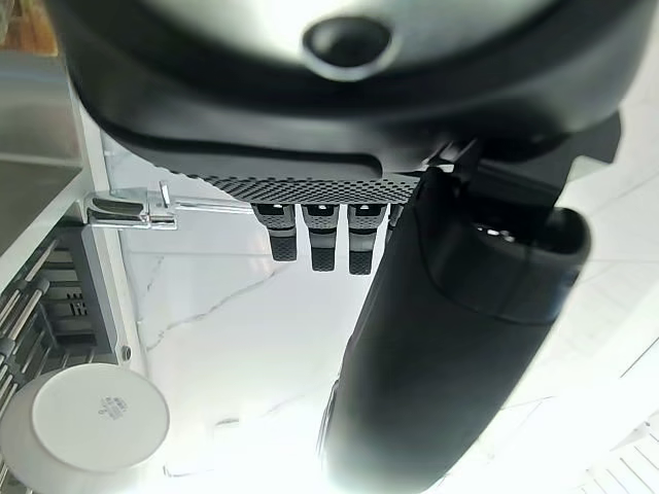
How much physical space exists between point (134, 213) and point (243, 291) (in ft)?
0.98

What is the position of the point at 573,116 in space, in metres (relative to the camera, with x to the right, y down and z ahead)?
(0.036, -0.023, 0.049)

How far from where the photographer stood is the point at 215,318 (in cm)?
69.0

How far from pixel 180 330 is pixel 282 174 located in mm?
718

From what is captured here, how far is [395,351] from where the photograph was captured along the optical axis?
6.5 cm

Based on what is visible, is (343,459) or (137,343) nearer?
(343,459)

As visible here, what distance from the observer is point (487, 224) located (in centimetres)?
5.5

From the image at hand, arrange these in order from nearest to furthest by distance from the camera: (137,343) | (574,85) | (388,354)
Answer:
(574,85)
(388,354)
(137,343)

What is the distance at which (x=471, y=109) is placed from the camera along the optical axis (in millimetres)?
48

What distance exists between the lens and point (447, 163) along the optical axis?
0.06 m

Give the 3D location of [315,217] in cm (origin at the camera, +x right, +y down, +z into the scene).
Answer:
(-1.7, -2.4, 17.5)

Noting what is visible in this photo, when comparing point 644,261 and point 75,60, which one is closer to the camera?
point 75,60

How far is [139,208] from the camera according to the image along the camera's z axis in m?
0.42

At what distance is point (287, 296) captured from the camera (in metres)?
0.73

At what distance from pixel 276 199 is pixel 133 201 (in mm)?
403

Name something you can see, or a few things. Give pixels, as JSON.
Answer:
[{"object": "plate", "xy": [88, 419]}]

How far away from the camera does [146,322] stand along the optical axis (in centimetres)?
63.7

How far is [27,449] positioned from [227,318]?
0.41m
